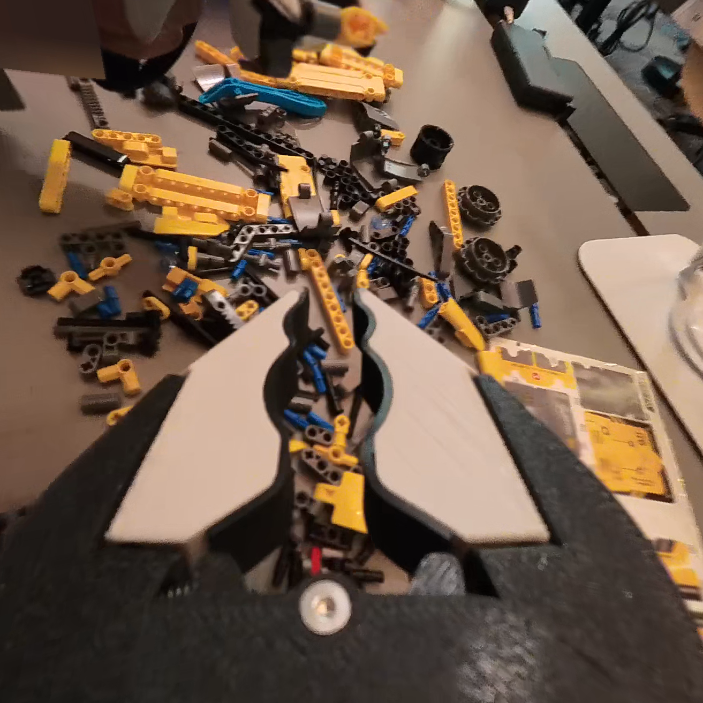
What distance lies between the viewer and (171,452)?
0.077m

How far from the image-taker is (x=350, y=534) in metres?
0.204

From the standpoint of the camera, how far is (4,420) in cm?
18.3

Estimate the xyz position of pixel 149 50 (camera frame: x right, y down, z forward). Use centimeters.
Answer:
(-9.1, -13.6, 18.5)

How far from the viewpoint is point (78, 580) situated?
0.058 meters

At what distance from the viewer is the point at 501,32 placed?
18.97 inches

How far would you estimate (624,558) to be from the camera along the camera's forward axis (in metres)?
0.064

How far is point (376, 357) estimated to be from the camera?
10.3 centimetres

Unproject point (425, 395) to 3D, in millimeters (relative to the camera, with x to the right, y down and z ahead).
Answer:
(15, 9, 92)

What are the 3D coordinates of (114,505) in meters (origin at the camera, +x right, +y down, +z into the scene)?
(-0.038, 0.024, 0.068)

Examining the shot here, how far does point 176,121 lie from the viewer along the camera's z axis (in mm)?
292

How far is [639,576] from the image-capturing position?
6.2cm

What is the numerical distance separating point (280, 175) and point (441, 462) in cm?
25.7

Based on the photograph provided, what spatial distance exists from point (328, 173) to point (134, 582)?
0.297 m
